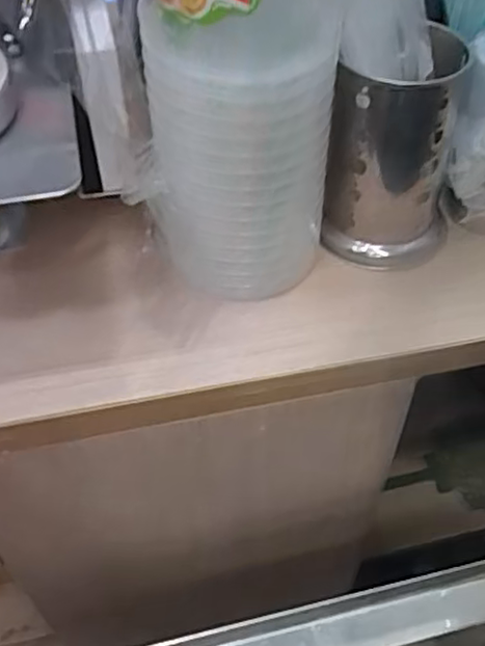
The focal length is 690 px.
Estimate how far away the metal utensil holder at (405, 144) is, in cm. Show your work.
Opposite edges: (428, 21), (392, 267)
Physical size ≈ 19.6 cm
Size in the image = √((428 − 392)² + (267 − 21)²) = 249 px
Depth = focal length × physical size ÷ size in the image = 690 × 19.6 ÷ 249 = 54.3 cm
